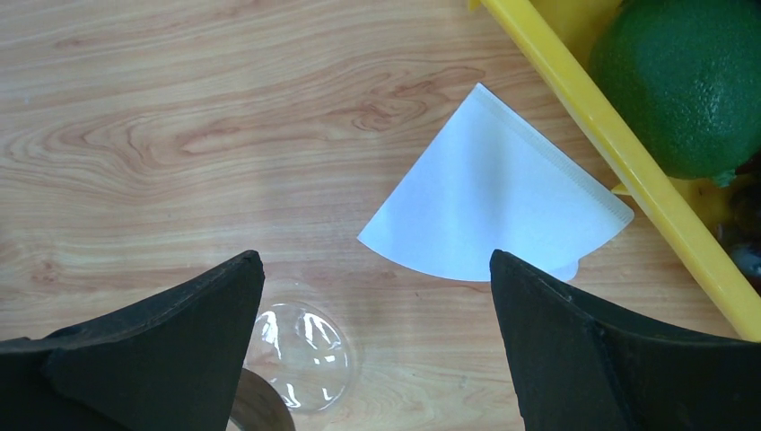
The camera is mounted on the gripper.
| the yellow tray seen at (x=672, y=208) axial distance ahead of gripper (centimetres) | 1.7 |
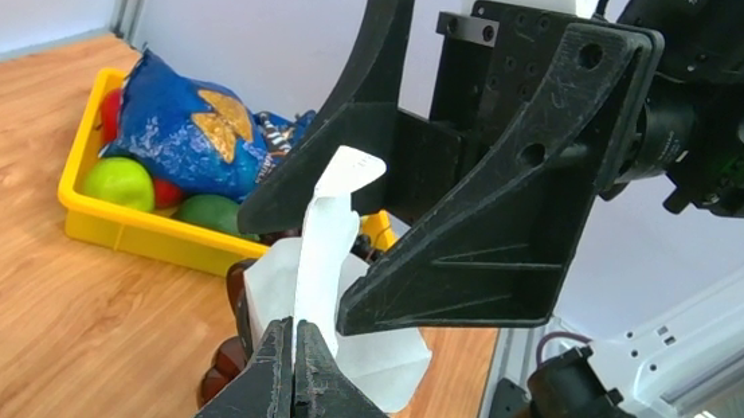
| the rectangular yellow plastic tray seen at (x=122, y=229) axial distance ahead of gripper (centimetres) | 29.4 |
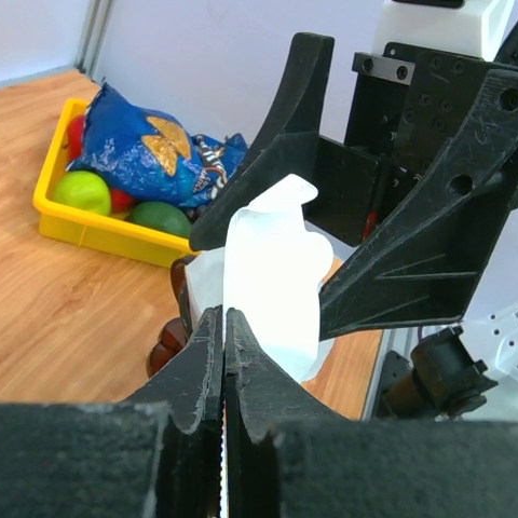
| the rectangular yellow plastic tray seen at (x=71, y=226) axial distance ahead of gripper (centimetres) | 29.5 |
